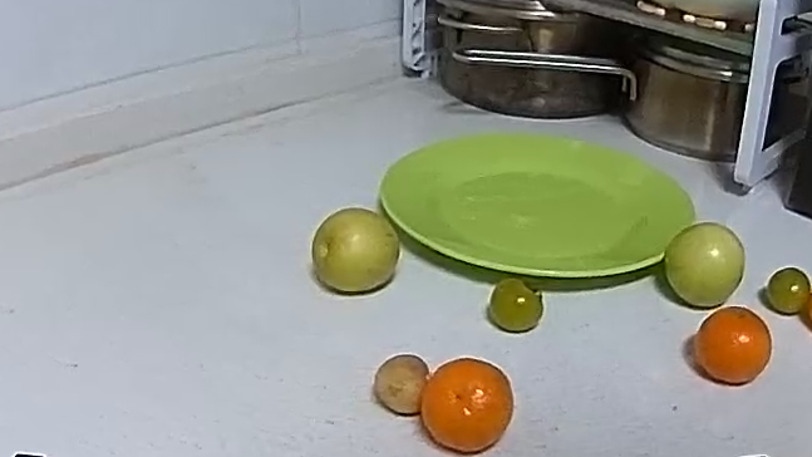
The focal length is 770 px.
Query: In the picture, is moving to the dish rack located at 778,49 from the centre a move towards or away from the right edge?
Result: towards
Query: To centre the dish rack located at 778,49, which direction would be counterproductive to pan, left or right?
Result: left
